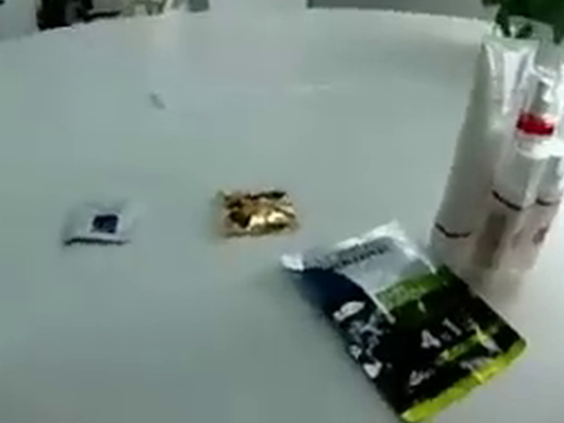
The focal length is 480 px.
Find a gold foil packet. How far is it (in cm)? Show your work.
Position in the image: (258, 213)
Opposite edges: (222, 213), (296, 213)
Size in the image = 296 - 222 = 74 px
True size ~ 6.4 cm
Distance from the camera = focal length * true size / size in the image = 480 * 6.4 / 74 = 41.5 cm
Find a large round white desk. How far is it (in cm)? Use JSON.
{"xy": [128, 377], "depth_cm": 26.6}
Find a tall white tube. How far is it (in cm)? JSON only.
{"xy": [486, 157], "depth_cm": 31.4}
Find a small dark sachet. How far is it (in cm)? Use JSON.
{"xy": [99, 227], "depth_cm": 37.2}
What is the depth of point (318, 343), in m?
0.303
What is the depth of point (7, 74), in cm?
68.0
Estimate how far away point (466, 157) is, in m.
0.322
